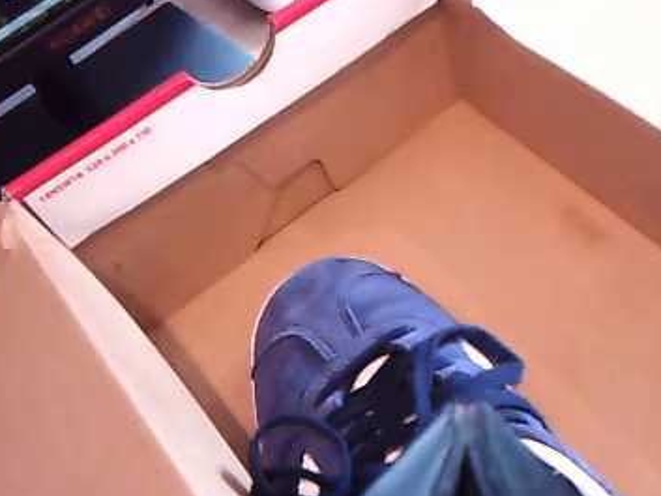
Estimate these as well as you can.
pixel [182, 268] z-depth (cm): 41
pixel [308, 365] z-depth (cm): 33
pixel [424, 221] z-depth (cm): 42
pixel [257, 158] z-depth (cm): 39
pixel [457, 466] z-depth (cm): 11
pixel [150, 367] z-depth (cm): 30
